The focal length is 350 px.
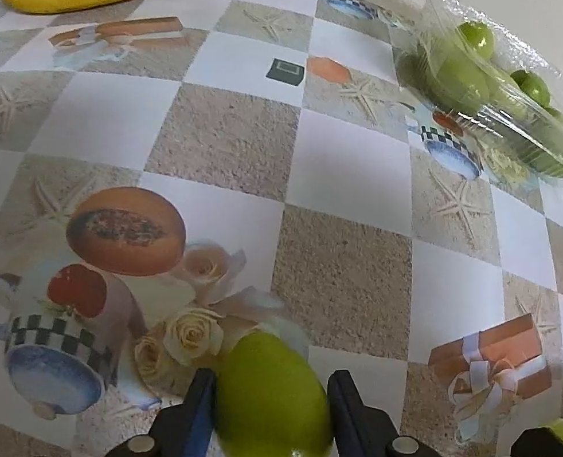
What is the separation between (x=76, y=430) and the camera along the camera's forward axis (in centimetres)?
10.0

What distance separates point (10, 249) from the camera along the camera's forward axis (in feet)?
0.401

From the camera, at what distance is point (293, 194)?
16.5 centimetres

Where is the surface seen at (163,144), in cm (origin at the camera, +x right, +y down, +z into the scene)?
(-5.6, -4.2, 16.1)

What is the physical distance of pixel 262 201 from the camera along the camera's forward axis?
0.160m

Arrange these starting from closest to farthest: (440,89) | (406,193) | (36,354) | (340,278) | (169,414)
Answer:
1. (169,414)
2. (36,354)
3. (340,278)
4. (406,193)
5. (440,89)

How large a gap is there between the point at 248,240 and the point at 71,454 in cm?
11.6

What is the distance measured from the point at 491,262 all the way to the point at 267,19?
0.737ft

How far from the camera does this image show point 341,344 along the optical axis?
0.458 ft

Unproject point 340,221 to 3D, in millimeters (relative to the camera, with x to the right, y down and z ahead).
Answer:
(28, -3, 165)

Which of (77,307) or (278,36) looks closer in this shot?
(77,307)

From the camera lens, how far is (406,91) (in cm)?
22.8

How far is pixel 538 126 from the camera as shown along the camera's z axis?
0.661ft

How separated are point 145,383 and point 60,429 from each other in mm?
41

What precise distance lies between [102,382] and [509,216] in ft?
0.821

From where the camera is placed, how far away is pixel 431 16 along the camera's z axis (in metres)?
0.216

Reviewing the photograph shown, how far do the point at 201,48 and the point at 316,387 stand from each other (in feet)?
0.660

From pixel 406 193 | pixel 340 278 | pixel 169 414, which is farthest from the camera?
pixel 406 193

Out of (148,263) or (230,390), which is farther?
(148,263)

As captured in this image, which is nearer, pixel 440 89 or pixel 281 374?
pixel 281 374

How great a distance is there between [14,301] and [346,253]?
149 mm

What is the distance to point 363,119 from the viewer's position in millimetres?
200

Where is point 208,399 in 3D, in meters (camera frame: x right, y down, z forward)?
(-0.022, 0.052, 0.097)
